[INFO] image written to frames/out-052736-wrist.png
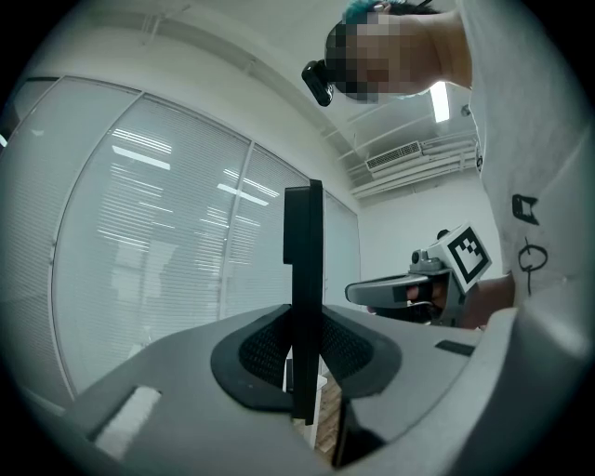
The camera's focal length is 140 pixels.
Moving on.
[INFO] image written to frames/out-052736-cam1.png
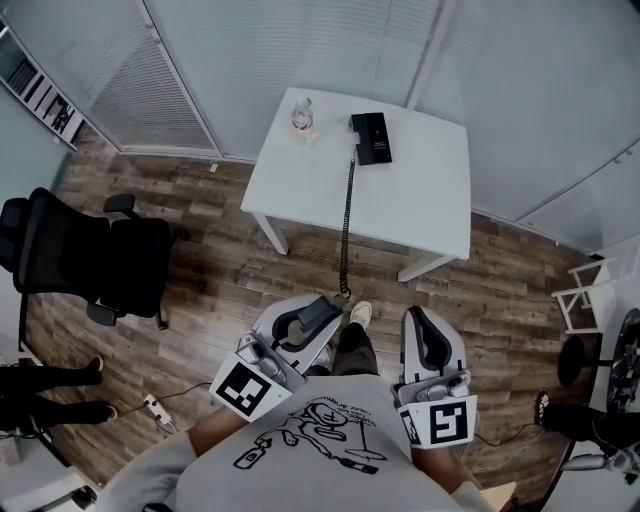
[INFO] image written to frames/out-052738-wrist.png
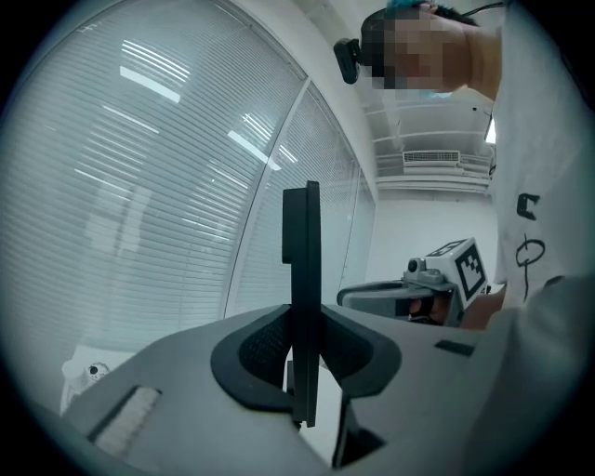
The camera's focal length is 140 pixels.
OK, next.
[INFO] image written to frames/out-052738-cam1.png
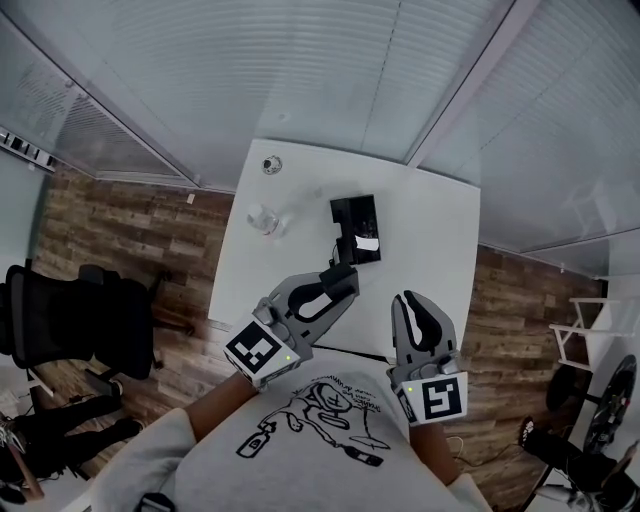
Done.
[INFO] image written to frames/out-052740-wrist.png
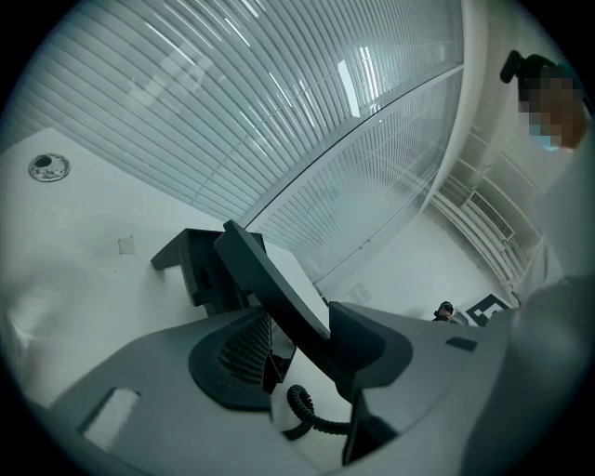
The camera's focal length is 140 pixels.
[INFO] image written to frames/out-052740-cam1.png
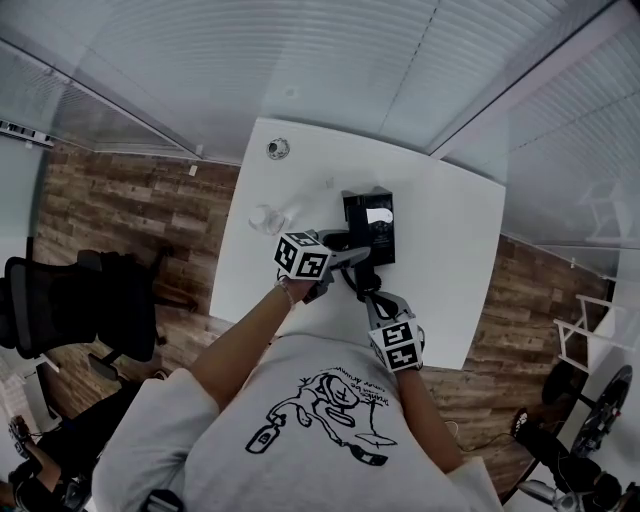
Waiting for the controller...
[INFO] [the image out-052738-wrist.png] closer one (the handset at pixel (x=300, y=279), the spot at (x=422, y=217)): The handset at pixel (x=300, y=279).
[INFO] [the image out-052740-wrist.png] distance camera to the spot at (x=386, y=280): 1.81 m.
